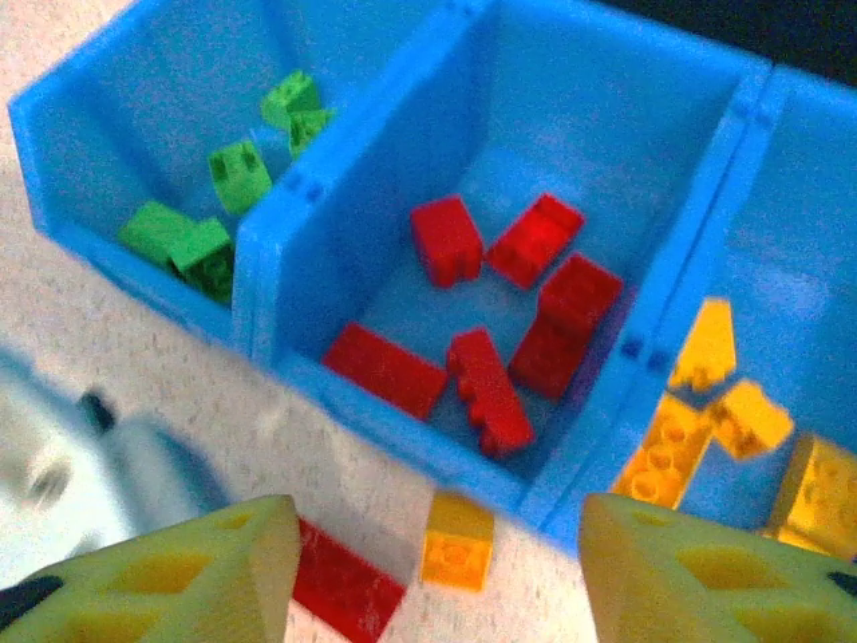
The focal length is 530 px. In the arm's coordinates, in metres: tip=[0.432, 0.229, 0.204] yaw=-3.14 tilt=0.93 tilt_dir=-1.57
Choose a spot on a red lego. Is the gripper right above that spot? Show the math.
Red lego: pixel (342, 583)
Where the gripper would land: (436, 565)
Error right in the picture ≈ -0.043 m
Error up in the picture ≈ -0.008 m
Picture right, in the arm's axes = (cos(yaw), sin(yaw)) = (cos(-3.14), sin(-3.14)) = (-1.000, -0.002)
Picture up, in the arm's axes = (-sin(yaw), cos(yaw)) = (0.002, -1.000)
Move = error right · picture right + error up · picture up = -0.043 · (-1.000, -0.002) + (-0.008) · (0.002, -1.000) = (0.043, 0.008) m
Target = tip + move = (0.432, 0.229) + (0.043, 0.008) = (0.475, 0.237) m
Length of the move = √(0.043² + 0.008²) = 0.044 m
Lined up (within 0.02 m)? 0.044 ≥ 0.02, so no
